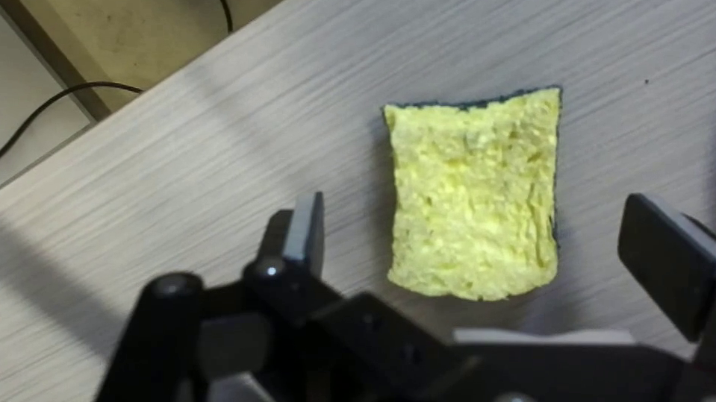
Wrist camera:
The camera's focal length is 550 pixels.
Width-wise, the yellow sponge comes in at 4.6 cm.
